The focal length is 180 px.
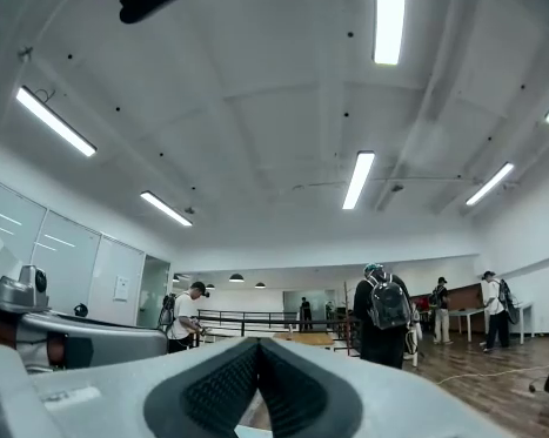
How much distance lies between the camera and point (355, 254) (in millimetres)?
3570

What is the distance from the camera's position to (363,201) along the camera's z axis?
378.4 cm

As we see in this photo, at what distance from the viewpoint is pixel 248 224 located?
4.25 metres

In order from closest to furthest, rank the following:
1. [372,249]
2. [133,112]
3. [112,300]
[133,112] < [112,300] < [372,249]

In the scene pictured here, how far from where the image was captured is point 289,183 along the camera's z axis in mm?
3500

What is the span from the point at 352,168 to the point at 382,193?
0.96m

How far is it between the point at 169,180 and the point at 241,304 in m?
4.92

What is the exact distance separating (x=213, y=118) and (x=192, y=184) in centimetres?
159.0

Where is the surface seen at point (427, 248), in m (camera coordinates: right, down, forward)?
(3.422, 0.534, 3.288)

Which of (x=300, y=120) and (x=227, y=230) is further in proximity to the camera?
(x=227, y=230)

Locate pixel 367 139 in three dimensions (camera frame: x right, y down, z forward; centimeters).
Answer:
(140.6, -124.1, 251.1)

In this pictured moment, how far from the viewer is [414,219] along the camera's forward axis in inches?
142.85

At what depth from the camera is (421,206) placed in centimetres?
356.6

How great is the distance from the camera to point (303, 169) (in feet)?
10.40

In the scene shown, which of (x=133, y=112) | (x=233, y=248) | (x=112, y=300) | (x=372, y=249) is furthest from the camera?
(x=233, y=248)

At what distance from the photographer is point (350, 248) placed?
11.949 ft

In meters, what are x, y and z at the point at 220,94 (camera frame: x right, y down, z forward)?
(-0.637, -1.572, 1.974)

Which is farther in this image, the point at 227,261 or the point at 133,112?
the point at 227,261

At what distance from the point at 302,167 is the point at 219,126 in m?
1.53

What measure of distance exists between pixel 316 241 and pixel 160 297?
3.91m

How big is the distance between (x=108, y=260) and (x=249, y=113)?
3.32 metres

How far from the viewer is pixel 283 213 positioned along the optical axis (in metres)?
4.21

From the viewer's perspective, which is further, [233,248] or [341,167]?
[233,248]
